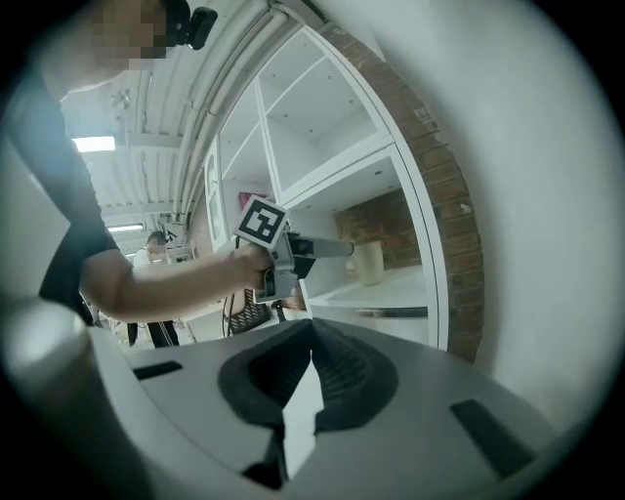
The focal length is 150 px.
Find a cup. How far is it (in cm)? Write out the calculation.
Position in the image: (367, 258)
Endpoints: (354, 266), (383, 261)
Apparent size = √((383 − 354)² + (266 − 261)²) = 29 px
True size ≈ 6.7 cm
Distance from the camera = focal length × true size / apparent size = 150 × 6.7 / 29 = 34.7 cm
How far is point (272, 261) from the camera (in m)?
0.206
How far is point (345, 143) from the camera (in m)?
0.462
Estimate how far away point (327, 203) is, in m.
0.386
